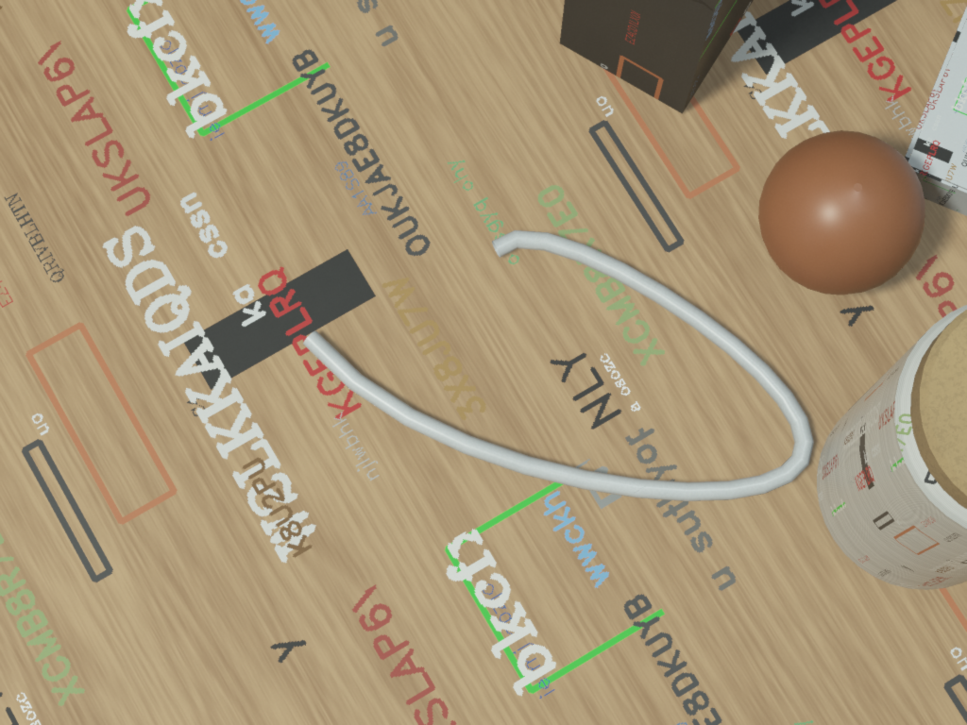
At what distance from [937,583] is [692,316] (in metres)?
0.125

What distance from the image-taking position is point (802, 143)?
2.090 ft

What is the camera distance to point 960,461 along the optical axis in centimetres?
50.2

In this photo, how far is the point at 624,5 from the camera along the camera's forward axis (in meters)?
0.624

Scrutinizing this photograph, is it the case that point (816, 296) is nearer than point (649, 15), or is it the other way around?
point (649, 15)

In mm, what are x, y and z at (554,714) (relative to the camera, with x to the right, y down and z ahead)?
(24, 120, 633)

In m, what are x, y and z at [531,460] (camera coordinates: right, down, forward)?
(0.017, 0.034, 0.646)

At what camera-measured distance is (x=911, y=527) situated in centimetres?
55.3

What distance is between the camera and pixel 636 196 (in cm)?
67.4

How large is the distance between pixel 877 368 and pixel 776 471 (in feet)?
0.178

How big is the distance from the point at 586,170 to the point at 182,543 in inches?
7.76

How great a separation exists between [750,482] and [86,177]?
263mm

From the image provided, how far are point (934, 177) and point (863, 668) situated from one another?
0.570 ft

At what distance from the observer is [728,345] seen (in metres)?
0.655

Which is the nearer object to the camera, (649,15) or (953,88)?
(649,15)

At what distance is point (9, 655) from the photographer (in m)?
0.636

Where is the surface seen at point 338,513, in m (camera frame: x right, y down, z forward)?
(-0.051, 0.053, 0.648)

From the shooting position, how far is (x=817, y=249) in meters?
0.622

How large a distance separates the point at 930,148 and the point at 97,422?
310 mm

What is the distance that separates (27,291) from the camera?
2.182 ft
